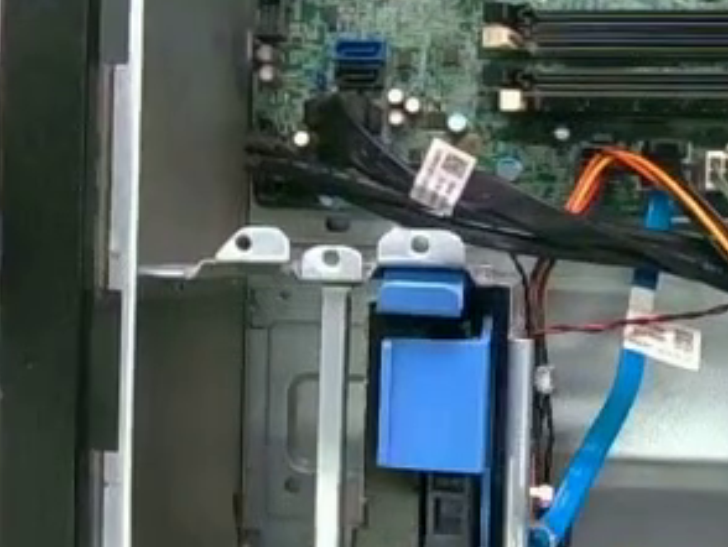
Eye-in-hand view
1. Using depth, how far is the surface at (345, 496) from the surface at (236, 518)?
15.3 cm
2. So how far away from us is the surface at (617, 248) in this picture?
27.2 cm
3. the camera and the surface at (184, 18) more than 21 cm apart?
yes
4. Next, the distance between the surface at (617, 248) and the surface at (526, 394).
8.3 cm
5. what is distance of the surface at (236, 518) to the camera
34.8 cm
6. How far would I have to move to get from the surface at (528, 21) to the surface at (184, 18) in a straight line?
11.5 cm
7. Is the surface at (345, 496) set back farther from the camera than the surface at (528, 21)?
no
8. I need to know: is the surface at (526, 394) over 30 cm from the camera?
no
